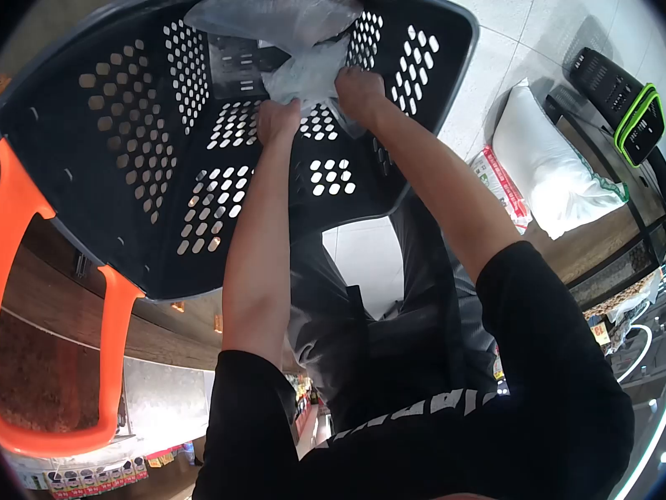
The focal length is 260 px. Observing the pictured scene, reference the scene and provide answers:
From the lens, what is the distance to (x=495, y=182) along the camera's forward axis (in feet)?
3.312

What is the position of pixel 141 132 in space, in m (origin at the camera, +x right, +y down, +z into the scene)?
(-0.275, -0.168, 0.261)

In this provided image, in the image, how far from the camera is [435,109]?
0.280m

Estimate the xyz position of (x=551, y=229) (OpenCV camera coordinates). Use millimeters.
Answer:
(960, -90, 820)

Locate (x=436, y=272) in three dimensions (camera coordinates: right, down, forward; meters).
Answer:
(0.177, 0.039, 0.412)

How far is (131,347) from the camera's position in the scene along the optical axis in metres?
0.304

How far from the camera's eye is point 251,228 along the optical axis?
0.280 metres

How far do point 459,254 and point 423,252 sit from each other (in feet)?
0.665

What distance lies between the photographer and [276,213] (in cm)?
30.1

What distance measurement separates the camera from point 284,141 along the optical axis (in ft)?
1.132

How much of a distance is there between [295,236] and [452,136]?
0.900m

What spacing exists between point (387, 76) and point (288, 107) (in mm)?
184

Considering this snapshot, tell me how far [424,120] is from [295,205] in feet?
0.874

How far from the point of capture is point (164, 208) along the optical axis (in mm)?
371

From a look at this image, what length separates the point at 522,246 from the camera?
0.182 meters

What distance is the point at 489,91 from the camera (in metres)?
0.722

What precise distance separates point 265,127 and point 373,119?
170mm

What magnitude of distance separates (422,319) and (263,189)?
33.3 centimetres
